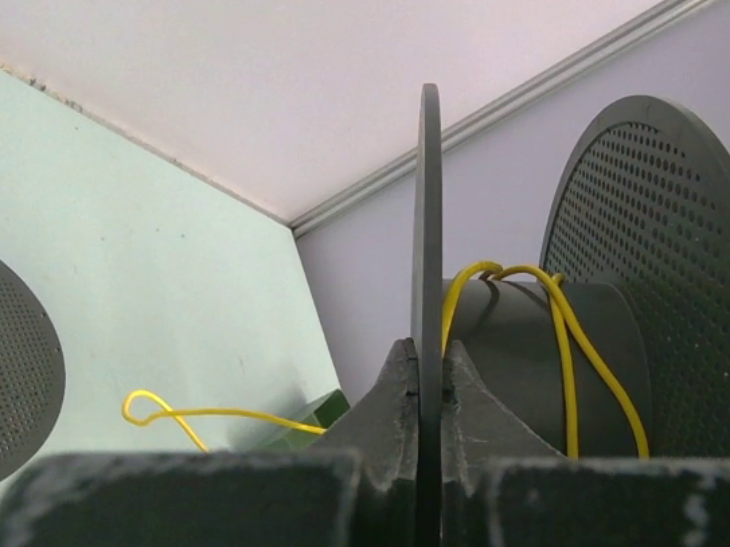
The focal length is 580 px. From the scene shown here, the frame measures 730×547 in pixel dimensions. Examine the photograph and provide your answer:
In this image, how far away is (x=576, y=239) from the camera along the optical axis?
194 mm

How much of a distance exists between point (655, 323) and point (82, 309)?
58.2cm

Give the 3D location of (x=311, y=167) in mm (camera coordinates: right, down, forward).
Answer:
(-89, -184, 1029)

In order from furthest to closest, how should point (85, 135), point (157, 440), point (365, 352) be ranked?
1. point (365, 352)
2. point (85, 135)
3. point (157, 440)

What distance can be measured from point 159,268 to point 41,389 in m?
0.30

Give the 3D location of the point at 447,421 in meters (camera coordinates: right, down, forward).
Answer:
(0.013, 0.024, 0.091)

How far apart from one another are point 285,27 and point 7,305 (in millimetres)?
484

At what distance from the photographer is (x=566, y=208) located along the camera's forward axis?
0.669 feet

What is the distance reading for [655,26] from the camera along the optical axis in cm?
90.1

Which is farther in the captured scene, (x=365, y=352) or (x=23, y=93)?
(x=365, y=352)

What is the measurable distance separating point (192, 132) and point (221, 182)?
0.405 ft

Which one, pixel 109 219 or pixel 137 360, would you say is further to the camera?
pixel 109 219

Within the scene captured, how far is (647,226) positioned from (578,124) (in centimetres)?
89.8

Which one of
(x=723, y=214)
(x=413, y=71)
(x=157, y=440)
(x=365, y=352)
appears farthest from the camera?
(x=365, y=352)

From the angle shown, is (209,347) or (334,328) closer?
(209,347)

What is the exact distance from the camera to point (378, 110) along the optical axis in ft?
3.14

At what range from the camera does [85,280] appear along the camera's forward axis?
62.7 centimetres

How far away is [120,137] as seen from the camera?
0.80m

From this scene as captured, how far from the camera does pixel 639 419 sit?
13.8 cm

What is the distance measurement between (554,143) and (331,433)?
975 millimetres

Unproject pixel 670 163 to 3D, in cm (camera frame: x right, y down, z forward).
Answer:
(7.5, -2.7, 13.4)

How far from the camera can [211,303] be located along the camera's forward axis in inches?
31.17

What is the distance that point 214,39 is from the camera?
0.75m
